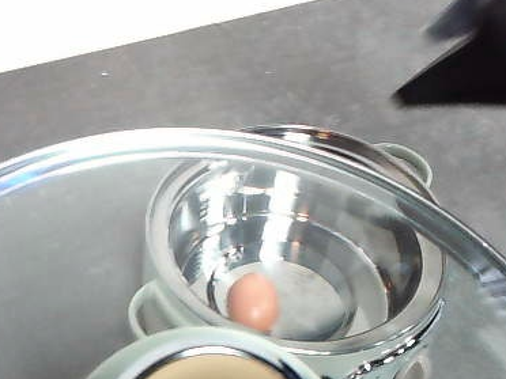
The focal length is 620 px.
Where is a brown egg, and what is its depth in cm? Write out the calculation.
Pixel: (252, 298)
Edge pixels: (227, 302), (278, 302)
Span in the image = 278 − 227 = 51 px
Physical span ≈ 3.8 cm
Distance from the camera = focal length × physical span / span in the image = 620 × 3.8 / 51 = 46.2 cm
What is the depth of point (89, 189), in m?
0.644
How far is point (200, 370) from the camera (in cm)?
11.0
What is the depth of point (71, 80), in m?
0.791
